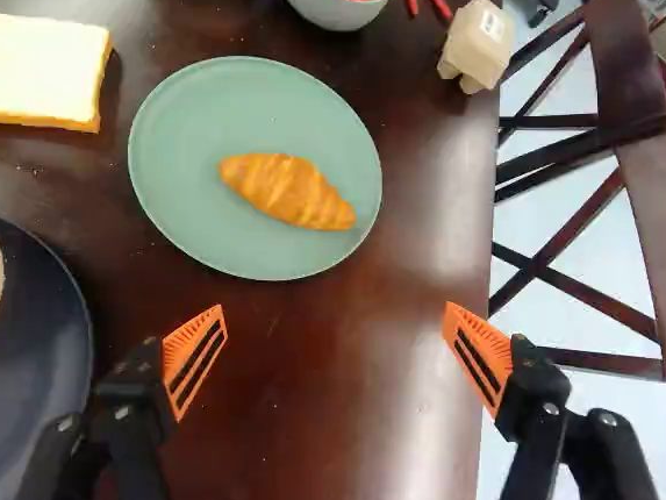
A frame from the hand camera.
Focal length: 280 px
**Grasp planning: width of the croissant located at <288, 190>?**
The estimated width of the croissant located at <288, 190> is 6.4 cm.

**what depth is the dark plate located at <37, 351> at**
The range from the camera to the dark plate located at <37, 351> is 20.3 cm.

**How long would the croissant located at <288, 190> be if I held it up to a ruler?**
The estimated length of the croissant located at <288, 190> is 14.1 cm.

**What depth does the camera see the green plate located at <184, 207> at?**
In this image, the depth of the green plate located at <184, 207> is roughly 25.8 cm.

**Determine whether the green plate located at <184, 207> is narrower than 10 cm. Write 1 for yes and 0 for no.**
0

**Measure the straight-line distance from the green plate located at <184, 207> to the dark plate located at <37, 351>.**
From the green plate located at <184, 207> to the dark plate located at <37, 351> it is 15.5 cm.

